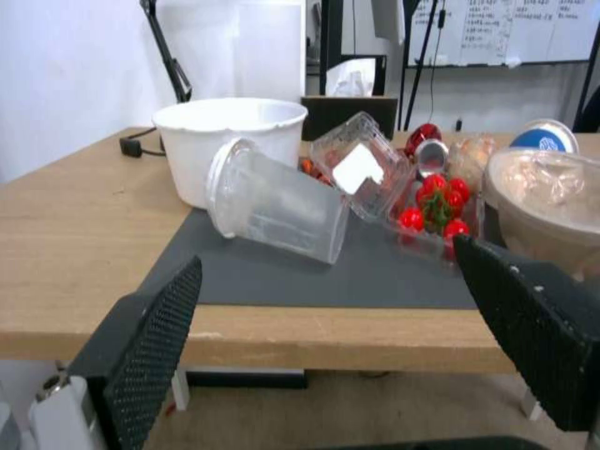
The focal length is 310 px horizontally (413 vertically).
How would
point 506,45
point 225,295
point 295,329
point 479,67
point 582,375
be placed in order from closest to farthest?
point 582,375 < point 295,329 < point 225,295 < point 506,45 < point 479,67

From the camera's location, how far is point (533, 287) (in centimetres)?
8.0

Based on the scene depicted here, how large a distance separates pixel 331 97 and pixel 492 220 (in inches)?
15.81

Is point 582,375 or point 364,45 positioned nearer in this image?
point 582,375

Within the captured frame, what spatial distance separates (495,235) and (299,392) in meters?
0.880

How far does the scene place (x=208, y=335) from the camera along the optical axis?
0.231 meters

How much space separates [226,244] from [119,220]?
0.156 meters

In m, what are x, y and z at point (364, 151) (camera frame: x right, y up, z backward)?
(0.088, 0.084, -0.429)

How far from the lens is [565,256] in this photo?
25.6 cm

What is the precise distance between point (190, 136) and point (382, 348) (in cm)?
27.1

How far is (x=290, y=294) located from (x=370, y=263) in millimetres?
88

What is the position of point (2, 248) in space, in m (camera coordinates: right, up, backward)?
(-0.326, -0.013, -0.329)

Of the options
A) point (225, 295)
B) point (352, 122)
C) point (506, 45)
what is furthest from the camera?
point (506, 45)

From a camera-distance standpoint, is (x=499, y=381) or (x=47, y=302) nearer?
(x=47, y=302)

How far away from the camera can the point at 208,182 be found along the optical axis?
30.2 centimetres

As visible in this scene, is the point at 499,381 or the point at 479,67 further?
the point at 479,67

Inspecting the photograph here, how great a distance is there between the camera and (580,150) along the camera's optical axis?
636 mm

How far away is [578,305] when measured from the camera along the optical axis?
73 mm

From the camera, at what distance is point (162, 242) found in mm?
340

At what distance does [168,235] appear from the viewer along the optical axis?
13.90 inches

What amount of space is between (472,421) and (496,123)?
8.113 ft

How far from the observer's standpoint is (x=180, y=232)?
0.357 metres

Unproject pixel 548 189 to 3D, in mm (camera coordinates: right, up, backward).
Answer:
(291, 38, -358)
